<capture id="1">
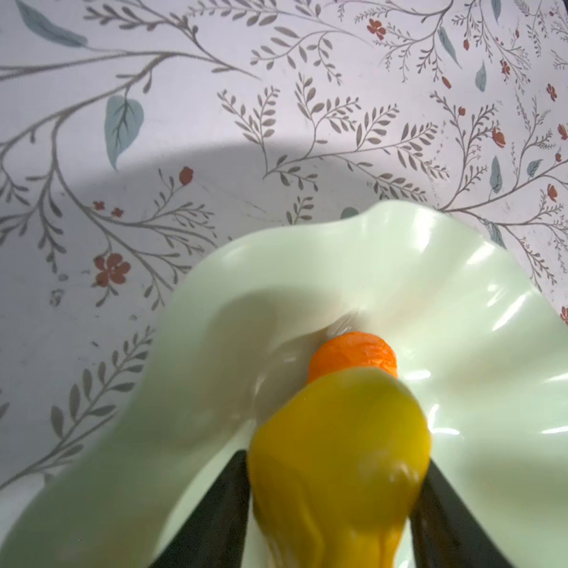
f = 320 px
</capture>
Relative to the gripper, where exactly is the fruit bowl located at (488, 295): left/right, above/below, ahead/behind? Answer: About 7.4cm right, 1.8cm up and 6.5cm forward.
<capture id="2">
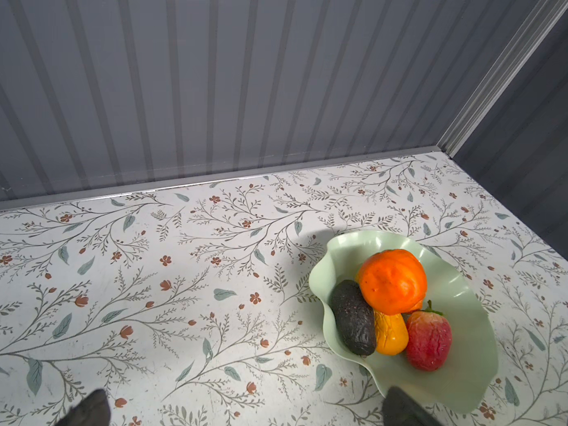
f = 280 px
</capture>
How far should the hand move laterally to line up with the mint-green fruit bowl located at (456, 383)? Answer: 24.2cm right, roughly.
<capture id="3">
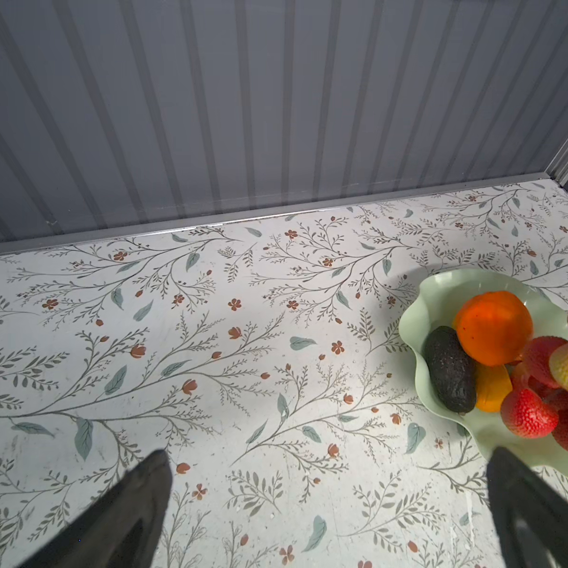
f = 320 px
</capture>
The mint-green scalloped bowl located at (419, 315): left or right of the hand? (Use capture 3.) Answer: It's right for the mint-green scalloped bowl located at (419, 315).
